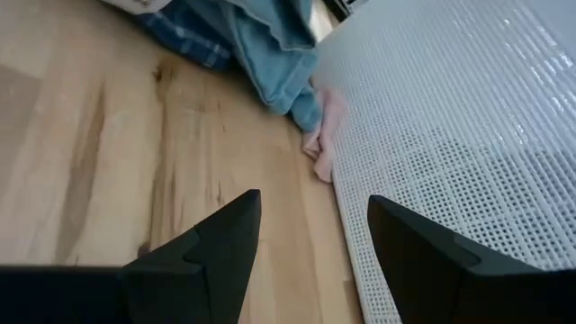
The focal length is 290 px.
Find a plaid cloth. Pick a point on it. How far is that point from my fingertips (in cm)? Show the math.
Where the fingertips would meet: at (315, 213), depth ≈ 10.9 cm
Plaid cloth: at (176, 26), depth ≈ 18.2 cm
Forward = object depth - fingertip depth = 18.2 - 10.9 = 7.3 cm
Right of the fingertips ≈ -8.0 cm
Down from the fingertips ≈ -10.5 cm
Straight-line distance = √(forward² + right² + down²) = √(7.3² + (-8.0)² + (-10.5)²) = 15.1 cm
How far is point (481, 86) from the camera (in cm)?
21.3
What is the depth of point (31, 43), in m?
0.127
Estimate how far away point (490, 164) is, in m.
0.198
